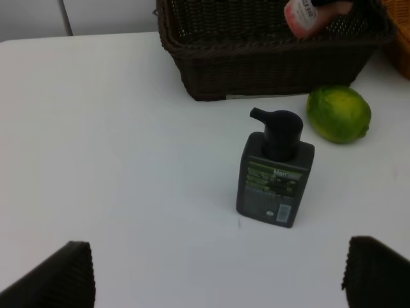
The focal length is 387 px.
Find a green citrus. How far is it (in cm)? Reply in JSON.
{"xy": [338, 114], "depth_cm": 46.1}
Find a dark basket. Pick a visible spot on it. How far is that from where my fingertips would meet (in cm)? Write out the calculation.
Where the fingertips would meet: at (219, 250), depth ≈ 12.4 cm
Dark basket: at (268, 71), depth ≈ 50.1 cm
Forward = object depth - fingertip depth = 50.1 - 12.4 = 37.7 cm
Right of the fingertips ≈ 7.4 cm
Down from the fingertips ≈ -13.9 cm
Straight-line distance = sqrt(forward^2 + right^2 + down^2) = sqrt(37.7^2 + 7.4^2 + (-13.9)^2) = 40.9 cm
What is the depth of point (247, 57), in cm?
47.1
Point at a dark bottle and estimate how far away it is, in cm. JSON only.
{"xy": [275, 173], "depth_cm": 35.3}
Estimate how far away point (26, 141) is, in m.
0.485
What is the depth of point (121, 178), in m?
0.453
